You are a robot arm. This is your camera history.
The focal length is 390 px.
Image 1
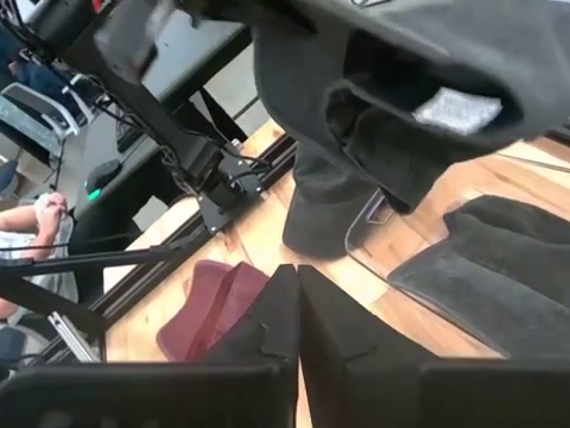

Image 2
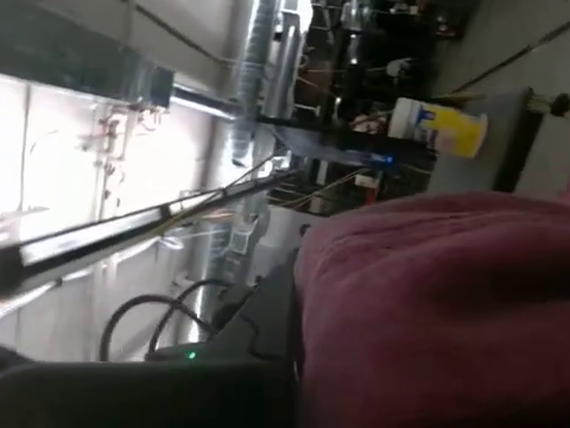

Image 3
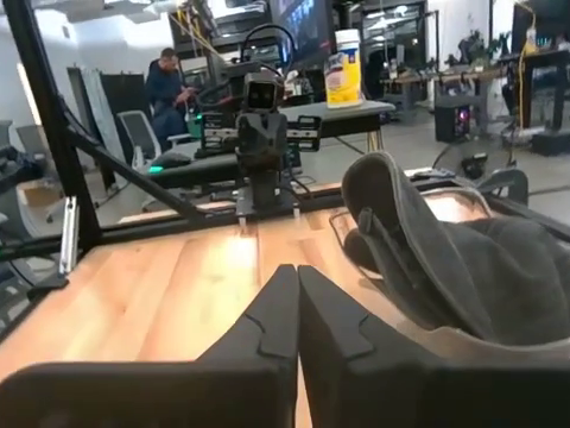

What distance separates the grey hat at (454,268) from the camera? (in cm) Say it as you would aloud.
twenty-six centimetres
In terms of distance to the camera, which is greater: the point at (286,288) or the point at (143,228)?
the point at (143,228)
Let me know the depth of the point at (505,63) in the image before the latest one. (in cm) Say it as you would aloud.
three hundred eighty-four centimetres
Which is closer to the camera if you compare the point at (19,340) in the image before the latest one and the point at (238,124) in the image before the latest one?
the point at (19,340) in the image before the latest one
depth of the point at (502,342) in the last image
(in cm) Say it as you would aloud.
twenty-five centimetres
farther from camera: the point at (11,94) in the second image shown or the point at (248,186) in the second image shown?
the point at (248,186) in the second image shown
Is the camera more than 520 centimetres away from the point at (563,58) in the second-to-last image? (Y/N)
N
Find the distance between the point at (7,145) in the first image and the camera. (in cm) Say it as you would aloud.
four hundred fifty-five centimetres
